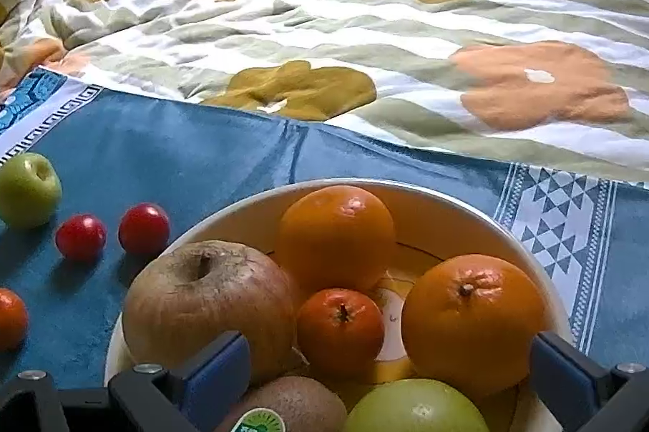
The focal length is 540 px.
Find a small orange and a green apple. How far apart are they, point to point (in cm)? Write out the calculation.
Small orange: pixel (336, 234), depth ≈ 24.0 cm
Green apple: pixel (26, 185), depth ≈ 29.9 cm
Gap across the image ≈ 22.0 cm
Depth gap = 29.9 − 24.0 = 5.9 cm
Total distance = √(gap across the image² + depth gap²) = √(22.0² + 5.9²) = 22.8 cm
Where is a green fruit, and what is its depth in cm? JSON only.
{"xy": [416, 430], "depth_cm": 16.4}
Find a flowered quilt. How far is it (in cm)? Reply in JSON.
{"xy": [464, 56], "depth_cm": 84.3}
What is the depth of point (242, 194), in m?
0.34
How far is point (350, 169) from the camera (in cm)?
35.1
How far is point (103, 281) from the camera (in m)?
0.29
